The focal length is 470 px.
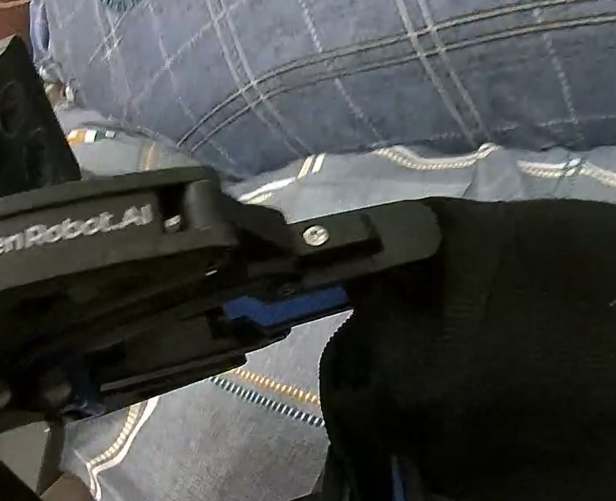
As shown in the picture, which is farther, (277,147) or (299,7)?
(277,147)

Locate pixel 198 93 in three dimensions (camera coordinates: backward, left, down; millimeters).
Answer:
(-415, 103, -148)

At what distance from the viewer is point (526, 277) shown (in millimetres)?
113

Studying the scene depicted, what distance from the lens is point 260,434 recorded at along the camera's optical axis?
0.665ft

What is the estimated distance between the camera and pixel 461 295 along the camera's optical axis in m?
0.12

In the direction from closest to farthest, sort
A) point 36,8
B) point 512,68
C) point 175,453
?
point 175,453, point 512,68, point 36,8

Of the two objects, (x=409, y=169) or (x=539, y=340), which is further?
(x=409, y=169)

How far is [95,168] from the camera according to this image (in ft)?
1.43

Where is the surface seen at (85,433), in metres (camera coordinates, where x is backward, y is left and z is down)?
(-0.270, 0.151, 0.113)

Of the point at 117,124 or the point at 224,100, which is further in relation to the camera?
the point at 117,124

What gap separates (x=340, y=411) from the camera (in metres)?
0.12

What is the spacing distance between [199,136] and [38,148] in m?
0.33

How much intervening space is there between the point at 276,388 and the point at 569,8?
0.921 ft

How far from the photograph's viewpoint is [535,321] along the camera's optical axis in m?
0.10

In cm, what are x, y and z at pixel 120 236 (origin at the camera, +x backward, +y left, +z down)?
(-6.9, 2.9, -0.3)

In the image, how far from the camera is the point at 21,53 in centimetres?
11.5

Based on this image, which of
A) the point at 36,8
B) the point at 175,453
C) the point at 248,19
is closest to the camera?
the point at 175,453

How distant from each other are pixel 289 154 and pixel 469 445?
1.119 feet

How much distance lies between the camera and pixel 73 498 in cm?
9.6

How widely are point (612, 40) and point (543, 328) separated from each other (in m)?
0.24

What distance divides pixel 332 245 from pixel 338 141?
27.9 centimetres

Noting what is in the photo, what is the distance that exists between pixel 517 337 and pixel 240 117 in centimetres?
35.3

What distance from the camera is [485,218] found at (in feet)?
0.42
